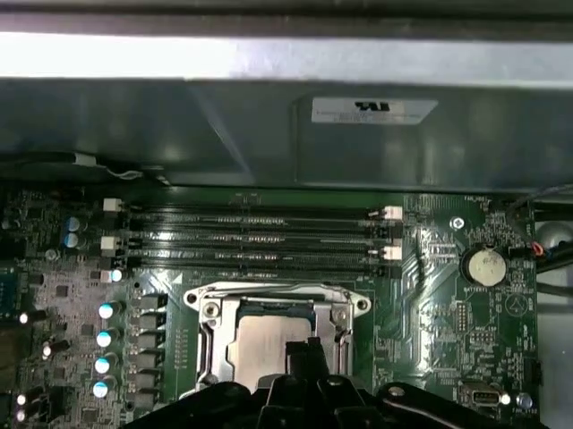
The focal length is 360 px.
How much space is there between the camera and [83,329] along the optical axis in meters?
0.197

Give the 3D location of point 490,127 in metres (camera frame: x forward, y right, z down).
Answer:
(0.100, 0.058, -0.026)

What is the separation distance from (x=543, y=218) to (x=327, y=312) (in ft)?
0.472

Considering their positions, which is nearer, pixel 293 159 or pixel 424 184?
pixel 293 159

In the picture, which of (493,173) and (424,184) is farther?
(424,184)

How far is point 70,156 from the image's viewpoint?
0.155 m

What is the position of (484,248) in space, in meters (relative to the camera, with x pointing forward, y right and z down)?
(0.189, 0.107, 0.016)

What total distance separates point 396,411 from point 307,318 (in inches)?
3.52

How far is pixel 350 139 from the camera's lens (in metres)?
0.116

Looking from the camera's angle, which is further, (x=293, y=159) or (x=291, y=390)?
(x=293, y=159)

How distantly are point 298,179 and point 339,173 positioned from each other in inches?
0.92

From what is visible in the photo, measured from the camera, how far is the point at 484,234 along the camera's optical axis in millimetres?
197

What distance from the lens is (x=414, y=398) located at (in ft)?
0.345

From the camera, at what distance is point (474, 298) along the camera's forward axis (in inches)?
7.64

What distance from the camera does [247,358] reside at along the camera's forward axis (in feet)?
0.612

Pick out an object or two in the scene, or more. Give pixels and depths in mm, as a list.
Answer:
- cpu (269, 349): 186 mm

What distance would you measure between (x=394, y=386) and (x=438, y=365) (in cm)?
10.0

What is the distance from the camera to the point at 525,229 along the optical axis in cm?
19.6
